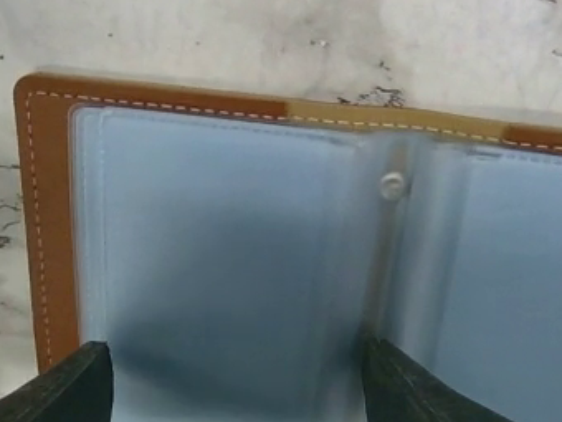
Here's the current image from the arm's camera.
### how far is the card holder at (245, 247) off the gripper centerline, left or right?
0.1 inches to the right

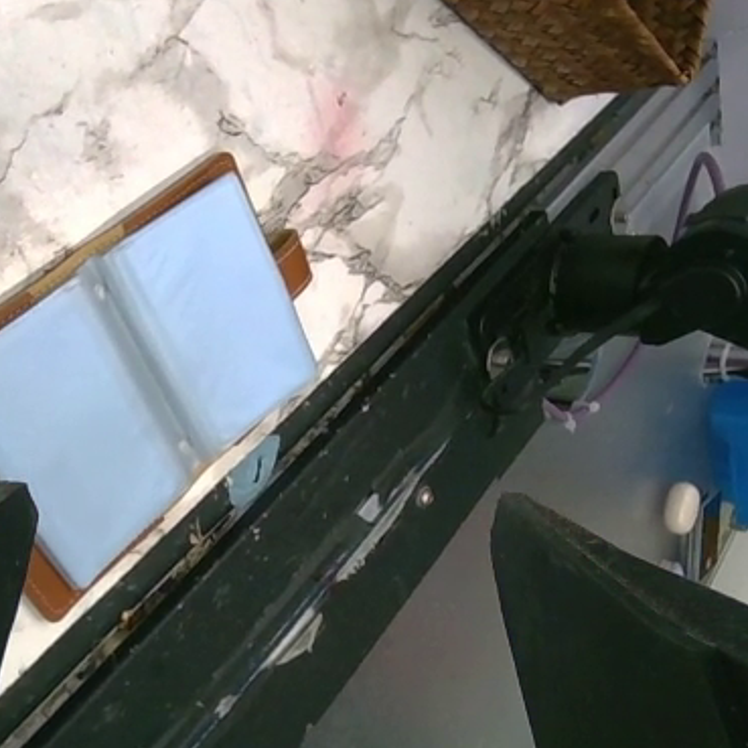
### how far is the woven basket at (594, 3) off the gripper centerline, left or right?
5.9 inches to the right

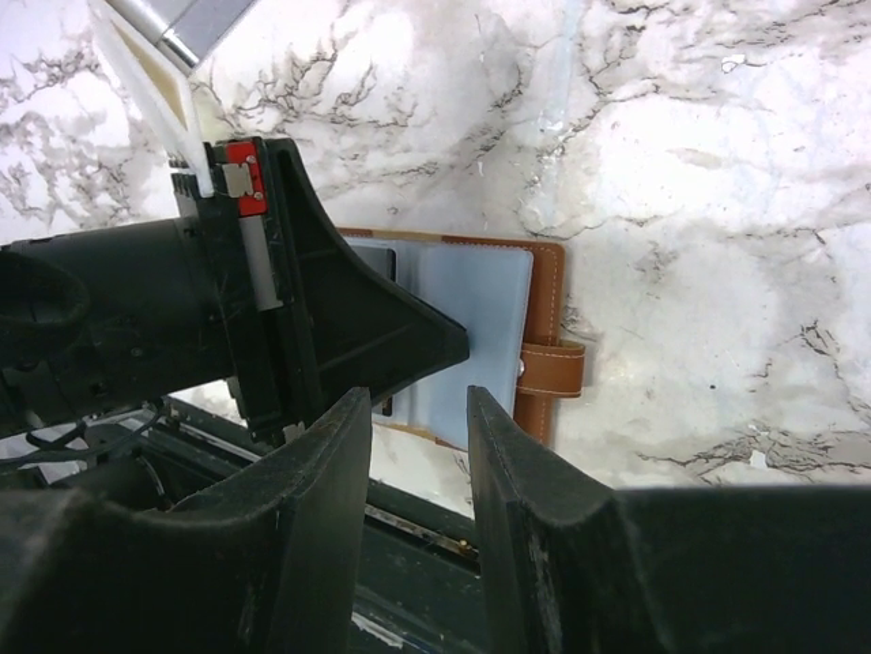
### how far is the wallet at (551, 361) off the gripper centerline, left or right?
2.1 inches to the right

